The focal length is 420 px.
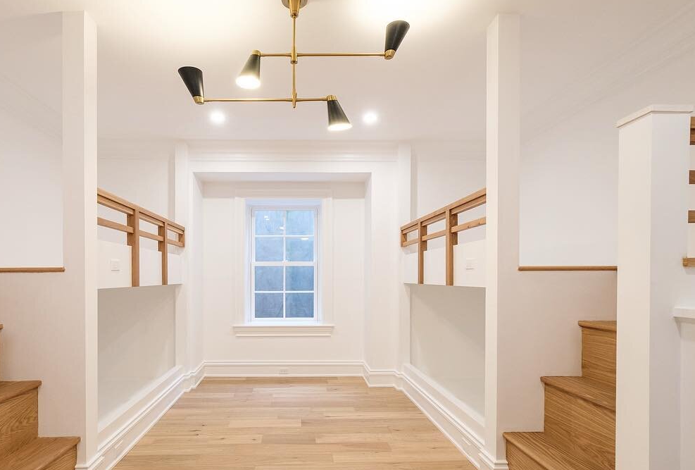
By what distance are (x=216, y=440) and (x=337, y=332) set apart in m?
2.26

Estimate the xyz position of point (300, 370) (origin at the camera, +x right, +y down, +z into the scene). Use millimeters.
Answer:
(-550, 1523, 4607)

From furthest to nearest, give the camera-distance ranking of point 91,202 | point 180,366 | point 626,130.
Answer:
1. point 180,366
2. point 91,202
3. point 626,130

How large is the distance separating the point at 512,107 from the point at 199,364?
3690 millimetres

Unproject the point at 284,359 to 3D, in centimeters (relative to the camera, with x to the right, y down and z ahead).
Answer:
(-74, 142, 463)

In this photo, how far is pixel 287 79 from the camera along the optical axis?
10.0 ft

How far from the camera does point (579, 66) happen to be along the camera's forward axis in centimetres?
306

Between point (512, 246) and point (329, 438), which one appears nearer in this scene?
point (512, 246)

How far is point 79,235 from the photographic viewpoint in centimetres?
194

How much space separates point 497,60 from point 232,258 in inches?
129

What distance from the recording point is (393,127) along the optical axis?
162 inches

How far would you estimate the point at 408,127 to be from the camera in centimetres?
414

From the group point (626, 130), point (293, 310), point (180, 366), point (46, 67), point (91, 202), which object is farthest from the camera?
point (293, 310)

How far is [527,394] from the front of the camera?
7.39 ft

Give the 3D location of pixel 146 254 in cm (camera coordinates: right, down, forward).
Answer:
(-148, 14, 290)

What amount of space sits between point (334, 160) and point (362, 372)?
2340mm

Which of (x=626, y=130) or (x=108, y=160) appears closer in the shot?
(x=626, y=130)

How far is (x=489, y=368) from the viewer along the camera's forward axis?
7.64 feet

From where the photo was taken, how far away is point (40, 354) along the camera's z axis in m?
1.85

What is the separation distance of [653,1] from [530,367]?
189 cm

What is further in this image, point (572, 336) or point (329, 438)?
point (329, 438)

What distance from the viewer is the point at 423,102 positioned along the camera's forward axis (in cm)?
357

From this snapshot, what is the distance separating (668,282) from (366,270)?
135 inches
